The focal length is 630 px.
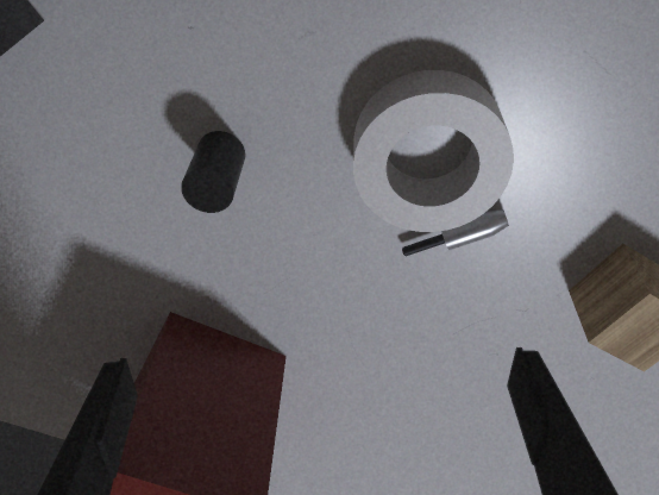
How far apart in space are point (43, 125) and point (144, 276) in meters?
0.076

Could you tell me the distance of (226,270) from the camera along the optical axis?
275mm

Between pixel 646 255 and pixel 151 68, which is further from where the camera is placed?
pixel 646 255

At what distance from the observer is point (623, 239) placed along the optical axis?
0.255 m

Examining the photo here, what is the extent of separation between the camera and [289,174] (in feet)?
0.799

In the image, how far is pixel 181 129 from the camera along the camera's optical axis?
23.4 centimetres

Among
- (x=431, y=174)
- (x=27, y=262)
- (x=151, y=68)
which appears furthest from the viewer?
(x=27, y=262)

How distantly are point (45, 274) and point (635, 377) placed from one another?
0.280 metres

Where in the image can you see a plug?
(464, 233)

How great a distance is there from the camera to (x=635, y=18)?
0.664ft

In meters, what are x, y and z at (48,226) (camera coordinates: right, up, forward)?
(-0.117, 0.009, 0.264)

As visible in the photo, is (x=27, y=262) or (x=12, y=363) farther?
(x=12, y=363)

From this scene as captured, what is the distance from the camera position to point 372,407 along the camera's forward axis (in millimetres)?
327

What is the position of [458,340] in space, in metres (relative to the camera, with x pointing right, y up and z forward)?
(0.060, -0.044, 0.295)

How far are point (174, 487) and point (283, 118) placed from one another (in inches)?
5.54

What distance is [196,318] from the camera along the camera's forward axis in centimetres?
29.3

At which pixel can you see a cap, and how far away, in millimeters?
(213,173), 213 millimeters

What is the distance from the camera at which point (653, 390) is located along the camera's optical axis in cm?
31.0

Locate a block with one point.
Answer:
(634, 308)

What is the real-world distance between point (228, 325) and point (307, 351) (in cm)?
4.0
